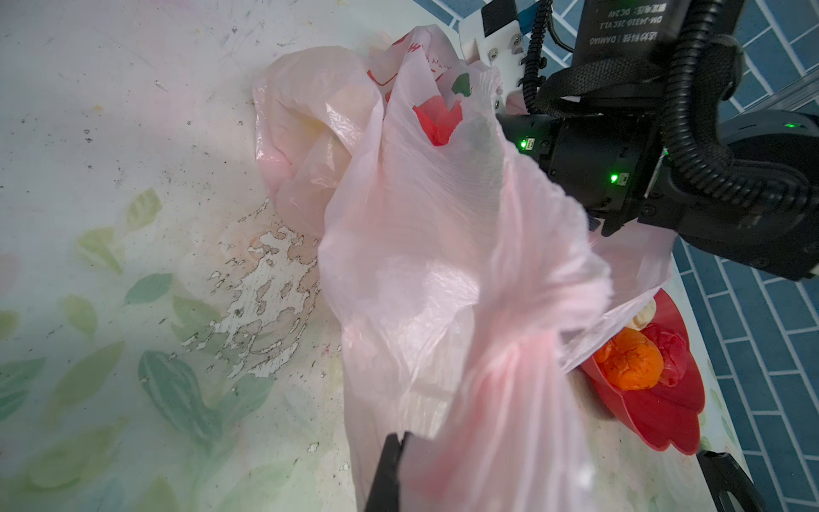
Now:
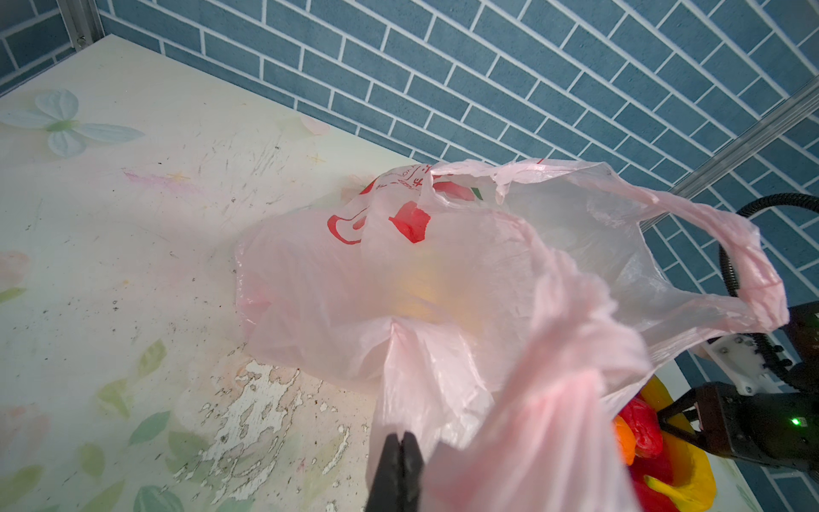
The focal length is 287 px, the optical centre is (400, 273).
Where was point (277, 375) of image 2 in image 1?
[297, 253]
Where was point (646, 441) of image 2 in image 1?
[669, 365]
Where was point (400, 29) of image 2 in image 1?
out of view
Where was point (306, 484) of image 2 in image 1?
[331, 368]
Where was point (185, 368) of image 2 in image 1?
[187, 228]
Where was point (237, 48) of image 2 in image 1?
out of view
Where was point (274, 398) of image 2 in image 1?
[294, 278]
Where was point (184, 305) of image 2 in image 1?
[180, 153]
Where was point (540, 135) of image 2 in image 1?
hidden
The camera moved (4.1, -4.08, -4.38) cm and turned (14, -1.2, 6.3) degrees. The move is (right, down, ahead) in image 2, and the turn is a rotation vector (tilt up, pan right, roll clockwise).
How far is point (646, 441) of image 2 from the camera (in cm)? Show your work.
In image 1: (669, 365)
Lens distortion: small, but non-square pixels can throw off triangulation
Depth ≈ 33.7 cm
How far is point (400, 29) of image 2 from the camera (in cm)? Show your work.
In image 1: out of view, so can't triangulate
Depth ≈ 48.8 cm
